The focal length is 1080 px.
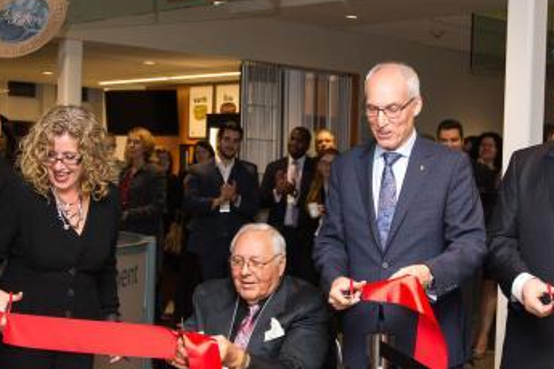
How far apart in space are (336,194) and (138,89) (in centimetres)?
1482

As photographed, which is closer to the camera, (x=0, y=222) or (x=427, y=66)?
(x=0, y=222)

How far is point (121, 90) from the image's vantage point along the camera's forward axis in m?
18.2

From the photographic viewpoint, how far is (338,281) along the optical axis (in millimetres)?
3232

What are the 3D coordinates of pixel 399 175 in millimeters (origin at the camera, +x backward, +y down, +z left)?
(-3434, -28, -388)

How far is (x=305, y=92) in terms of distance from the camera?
544 inches

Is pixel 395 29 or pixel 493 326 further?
pixel 395 29

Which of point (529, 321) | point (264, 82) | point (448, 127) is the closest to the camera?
point (529, 321)

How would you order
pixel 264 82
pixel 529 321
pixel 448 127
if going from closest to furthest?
pixel 529 321, pixel 448 127, pixel 264 82

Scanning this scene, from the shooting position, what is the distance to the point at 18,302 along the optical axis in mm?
3595

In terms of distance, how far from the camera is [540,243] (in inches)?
132

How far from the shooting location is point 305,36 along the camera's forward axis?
1347 cm

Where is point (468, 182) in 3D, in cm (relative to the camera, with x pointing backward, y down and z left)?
(-340, -1, -60)

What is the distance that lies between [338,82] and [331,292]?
11.0 m

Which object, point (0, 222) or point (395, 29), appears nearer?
point (0, 222)

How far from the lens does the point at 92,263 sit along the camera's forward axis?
12.2 ft

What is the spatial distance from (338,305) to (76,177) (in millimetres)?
1021

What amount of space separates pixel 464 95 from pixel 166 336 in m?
13.1

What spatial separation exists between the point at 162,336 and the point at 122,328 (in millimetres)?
120

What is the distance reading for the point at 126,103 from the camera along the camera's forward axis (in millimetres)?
17743

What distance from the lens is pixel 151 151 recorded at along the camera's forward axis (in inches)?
340

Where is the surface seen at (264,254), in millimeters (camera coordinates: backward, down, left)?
(-3540, 229, 41)

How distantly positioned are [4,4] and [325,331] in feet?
12.9
